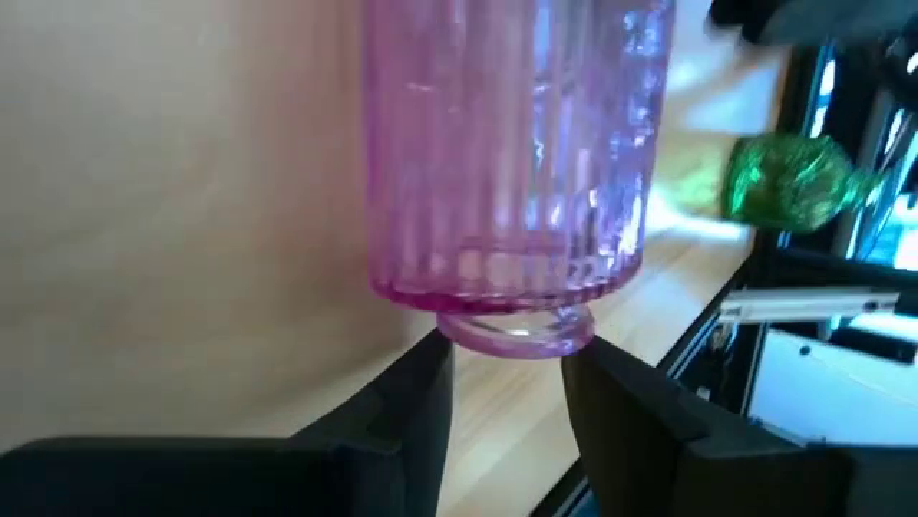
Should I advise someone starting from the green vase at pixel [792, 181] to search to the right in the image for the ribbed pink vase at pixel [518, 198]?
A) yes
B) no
B)

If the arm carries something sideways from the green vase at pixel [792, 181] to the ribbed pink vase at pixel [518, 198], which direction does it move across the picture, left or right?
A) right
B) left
B)

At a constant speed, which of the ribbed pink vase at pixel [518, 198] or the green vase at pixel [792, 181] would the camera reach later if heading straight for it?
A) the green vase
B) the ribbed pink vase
A)

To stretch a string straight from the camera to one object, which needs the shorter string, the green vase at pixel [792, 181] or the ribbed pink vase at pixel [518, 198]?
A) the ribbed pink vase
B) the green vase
A)

